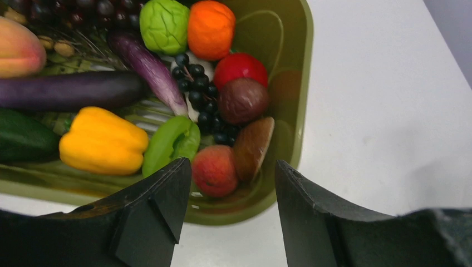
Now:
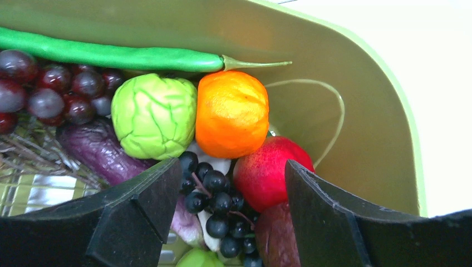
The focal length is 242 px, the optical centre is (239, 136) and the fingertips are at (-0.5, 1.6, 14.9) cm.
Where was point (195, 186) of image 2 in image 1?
[185, 74]
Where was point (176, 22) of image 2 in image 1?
out of view
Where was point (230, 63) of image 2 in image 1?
out of view
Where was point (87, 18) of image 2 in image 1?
out of view
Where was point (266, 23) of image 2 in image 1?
out of view
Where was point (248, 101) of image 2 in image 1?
[219, 14]
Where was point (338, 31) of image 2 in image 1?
out of view
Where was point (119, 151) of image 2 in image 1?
[141, 47]
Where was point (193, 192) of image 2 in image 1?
[183, 78]
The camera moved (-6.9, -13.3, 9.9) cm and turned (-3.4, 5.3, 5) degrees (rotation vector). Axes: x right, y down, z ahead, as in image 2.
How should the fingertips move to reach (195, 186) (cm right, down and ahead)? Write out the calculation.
Same point in image 1: (185, 74)
Lens distortion: small
Corrected for the turn = (185, 74) rotated by (3.4, -5.3, -5) degrees = (154, 63)
Disparity in y = 63 - 186 = -123 px
Pixels from centre = 63 - 136 = -73 px
Depth = (focal length * move down - pixels from centre * move ahead) / disparity = (242 * (-13.3) - (-73) * 9.9) / (-123) = (-3218.6 - (-722.7)) / (-123) = -2495.9 / (-123) = 20.3 cm
Right of the camera = (x - centre x) * depth / focal length = (195 - 239) * 20.3 / 242 = -3.7 cm
Down from the camera = (y - centre y) * depth / focal length = (186 - 136) * 20.3 / 242 = 4.2 cm
Offset = (right, down, depth) - fingertips = (-3.7, 4.2, 20.3) - (-0.5, 1.6, 14.9) = (-3.2, 2.6, 5.4) cm
Is that point where the fingertips would close? no
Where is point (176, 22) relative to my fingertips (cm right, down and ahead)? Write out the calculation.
Same point in image 1: out of view, so can't triangulate
Depth: about 16.0 cm
Right of the camera = (x - centre x) * depth / focal length = (176 - 239) * 16.0 / 242 = -4.2 cm
Down from the camera = (y - centre y) * depth / focal length = (22 - 136) * 16.0 / 242 = -7.5 cm
Offset = (right, down, depth) - fingertips = (-4.2, -7.5, 16.0) - (-0.5, 1.6, 14.9) = (-3.7, -9.1, 1.1) cm
Is that point where the fingertips would close? no
